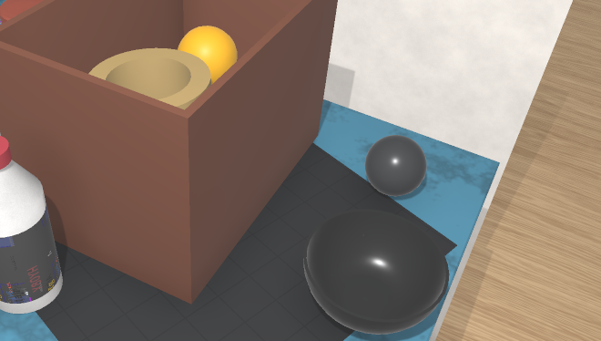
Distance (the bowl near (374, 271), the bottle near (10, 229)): 13.5 inches
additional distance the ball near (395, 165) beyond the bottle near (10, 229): 7.4 inches
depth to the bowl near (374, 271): 26.2 inches
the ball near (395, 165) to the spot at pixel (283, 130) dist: 5.0 inches
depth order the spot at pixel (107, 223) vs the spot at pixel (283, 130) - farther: The spot at pixel (283, 130)
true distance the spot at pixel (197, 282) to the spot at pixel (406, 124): 24.5 inches
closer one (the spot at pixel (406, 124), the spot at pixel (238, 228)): The spot at pixel (238, 228)
